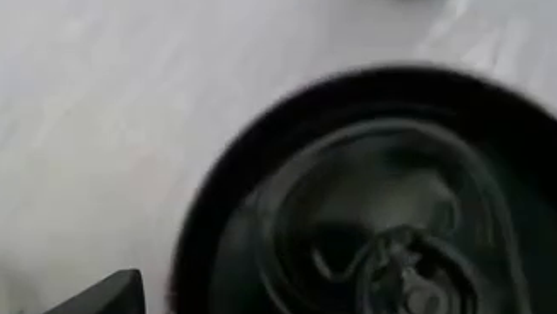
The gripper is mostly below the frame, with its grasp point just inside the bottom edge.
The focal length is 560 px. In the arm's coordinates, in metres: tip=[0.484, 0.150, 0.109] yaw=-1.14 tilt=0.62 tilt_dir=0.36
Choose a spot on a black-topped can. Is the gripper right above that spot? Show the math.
Black-topped can: pixel (418, 292)
Spot straight below the gripper: (317, 300)
Error right in the picture ≈ 0.005 m
Error up in the picture ≈ -0.003 m
Picture right, in the arm's axes = (cos(yaw), sin(yaw)) = (cos(-1.14), sin(-1.14)) = (0.418, -0.909)
Picture up, in the arm's axes = (-sin(yaw), cos(yaw)) = (0.909, 0.418)
Move = error right × picture right + error up × picture up = 0.005 × (0.418, -0.909) + (-0.003) × (0.909, 0.418) = (-0.001, -0.006) m
Goal = tip + move = (0.484, 0.150) + (-0.001, -0.006) = (0.483, 0.144) m
Distance to move = √((-0.001)² + (-0.006)²) = 0.006 m
Lined up (within 0.02 m)? 0.006 < 0.02, so yes
